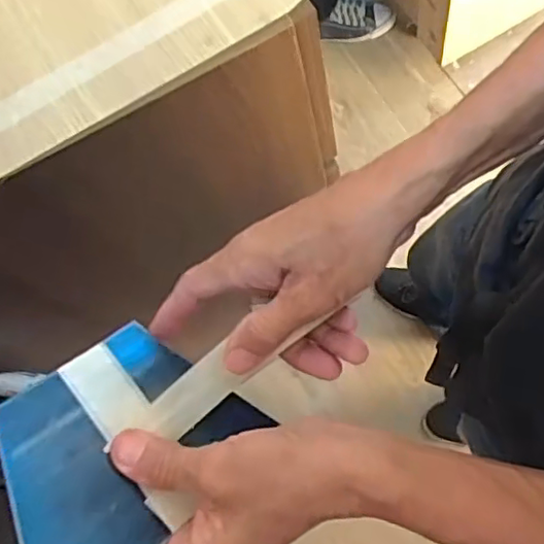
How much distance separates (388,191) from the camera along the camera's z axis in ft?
0.970

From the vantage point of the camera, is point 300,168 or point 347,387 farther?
point 347,387

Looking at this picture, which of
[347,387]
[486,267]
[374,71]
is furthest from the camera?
[374,71]

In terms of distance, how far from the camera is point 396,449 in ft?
1.046

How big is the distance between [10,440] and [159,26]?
341mm

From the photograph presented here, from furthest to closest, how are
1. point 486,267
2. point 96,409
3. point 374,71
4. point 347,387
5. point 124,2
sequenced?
point 374,71, point 347,387, point 124,2, point 486,267, point 96,409

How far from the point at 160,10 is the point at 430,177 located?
0.326m

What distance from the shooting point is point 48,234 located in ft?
1.938

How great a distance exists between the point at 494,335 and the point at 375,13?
139.2 cm

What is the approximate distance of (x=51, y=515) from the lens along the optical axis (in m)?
0.314

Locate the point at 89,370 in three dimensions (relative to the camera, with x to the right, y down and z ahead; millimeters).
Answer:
(-92, 50, 348)

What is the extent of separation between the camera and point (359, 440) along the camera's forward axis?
1.051 ft

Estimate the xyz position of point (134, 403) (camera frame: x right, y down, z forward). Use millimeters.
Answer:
(-69, 68, 349)

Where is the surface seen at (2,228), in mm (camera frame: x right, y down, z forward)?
(-216, -38, 556)

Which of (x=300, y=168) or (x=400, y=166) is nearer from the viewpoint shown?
(x=400, y=166)

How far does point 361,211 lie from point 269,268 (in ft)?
0.180

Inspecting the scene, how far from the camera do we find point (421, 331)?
1382 mm

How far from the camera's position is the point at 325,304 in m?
0.312

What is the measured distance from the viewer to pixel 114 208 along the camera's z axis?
61.6 cm

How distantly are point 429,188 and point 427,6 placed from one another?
1155mm

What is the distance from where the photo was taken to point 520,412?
379 mm

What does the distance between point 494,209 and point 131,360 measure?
28.7 cm

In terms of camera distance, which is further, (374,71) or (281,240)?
(374,71)
